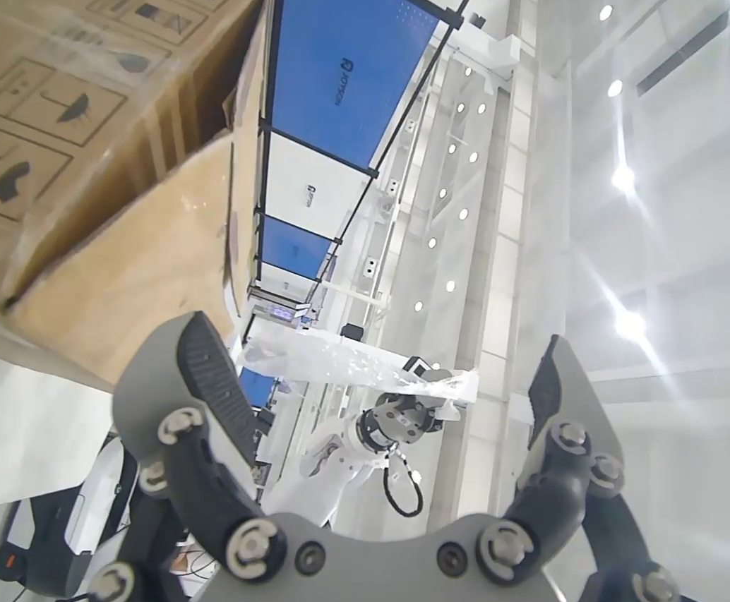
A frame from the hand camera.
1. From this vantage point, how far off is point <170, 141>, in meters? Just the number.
0.175
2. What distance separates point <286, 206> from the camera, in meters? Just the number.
3.990
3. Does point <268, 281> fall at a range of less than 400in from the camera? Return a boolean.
True
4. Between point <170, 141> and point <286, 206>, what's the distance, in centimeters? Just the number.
402.6
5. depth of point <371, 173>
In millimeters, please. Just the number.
3221
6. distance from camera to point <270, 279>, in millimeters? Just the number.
6072
